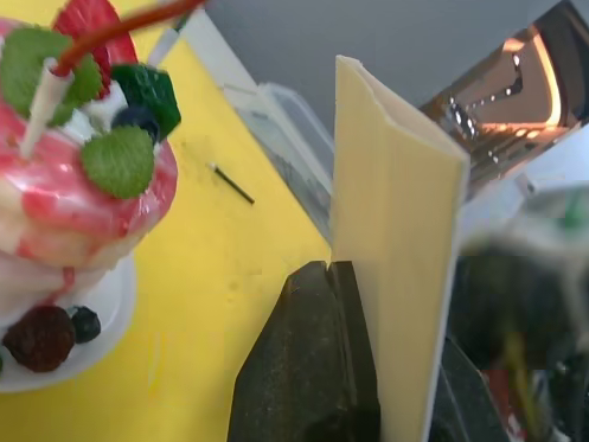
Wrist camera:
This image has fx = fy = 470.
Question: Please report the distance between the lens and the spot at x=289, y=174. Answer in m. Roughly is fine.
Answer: 0.51

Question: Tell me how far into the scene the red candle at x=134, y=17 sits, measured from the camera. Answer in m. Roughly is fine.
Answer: 0.08

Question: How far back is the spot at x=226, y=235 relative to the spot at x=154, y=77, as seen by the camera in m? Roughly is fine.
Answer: 0.17

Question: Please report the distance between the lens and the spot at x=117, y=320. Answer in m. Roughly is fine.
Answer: 0.19

